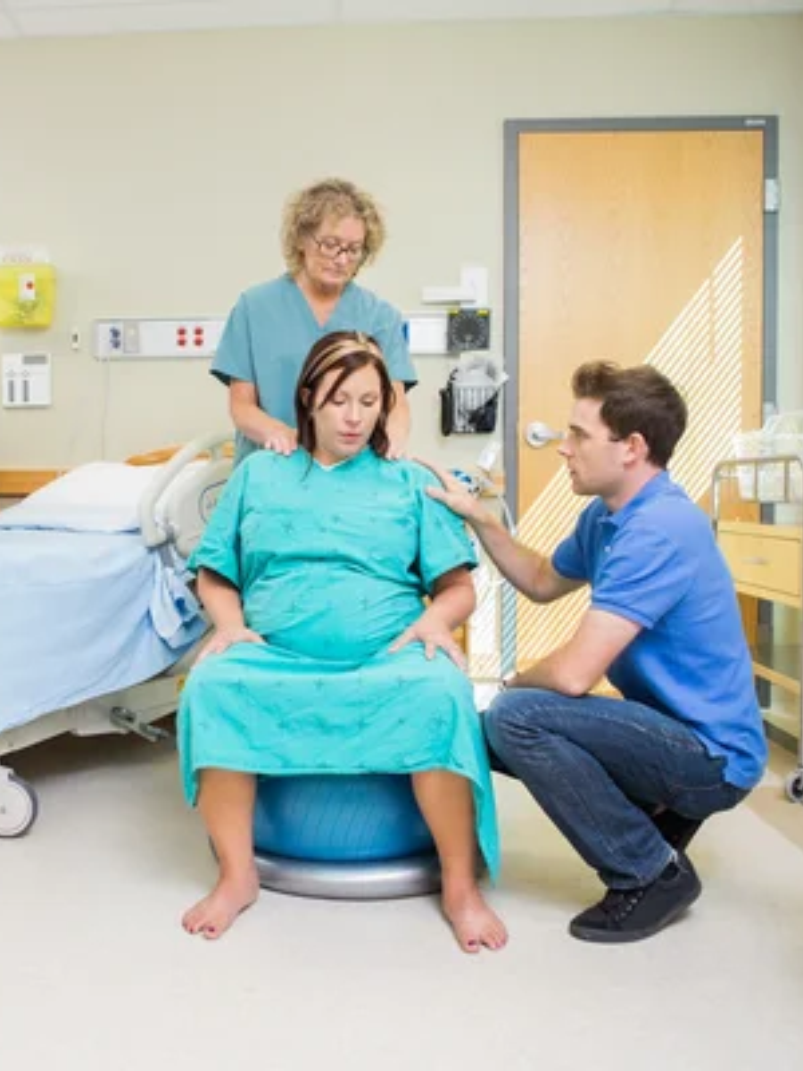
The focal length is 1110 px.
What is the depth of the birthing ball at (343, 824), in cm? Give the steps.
Edge pixels: (254, 823), (424, 820)
Actual size: about 31.1 cm
Size in pixels = sqrt((424 - 254)^2 + (823 - 820)^2) = 170 px
Depth = focal length * actual size / size in pixels = 1110 * 31.1 / 170 = 203.1 cm
